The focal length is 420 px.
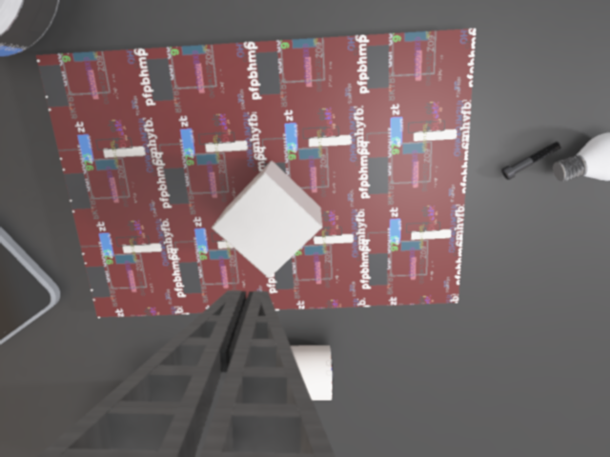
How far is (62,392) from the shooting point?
295 millimetres

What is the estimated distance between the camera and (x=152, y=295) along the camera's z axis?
0.852 ft

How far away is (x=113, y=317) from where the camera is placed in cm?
27.6

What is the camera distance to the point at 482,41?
8.73 inches

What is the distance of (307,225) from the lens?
0.668 ft

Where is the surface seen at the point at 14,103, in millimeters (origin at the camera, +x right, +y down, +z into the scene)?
(-164, -71, 235)

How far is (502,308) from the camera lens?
27.0 centimetres

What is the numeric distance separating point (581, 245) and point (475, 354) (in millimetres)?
97

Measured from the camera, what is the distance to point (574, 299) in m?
0.268

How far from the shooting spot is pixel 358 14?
21.9cm

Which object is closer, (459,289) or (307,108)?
(307,108)

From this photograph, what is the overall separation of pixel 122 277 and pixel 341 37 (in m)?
0.188

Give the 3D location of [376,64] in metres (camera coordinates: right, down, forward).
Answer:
(0.038, -0.086, 0.217)

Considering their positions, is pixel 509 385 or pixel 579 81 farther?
pixel 509 385

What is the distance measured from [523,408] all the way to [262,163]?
250mm

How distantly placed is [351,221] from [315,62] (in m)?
0.089

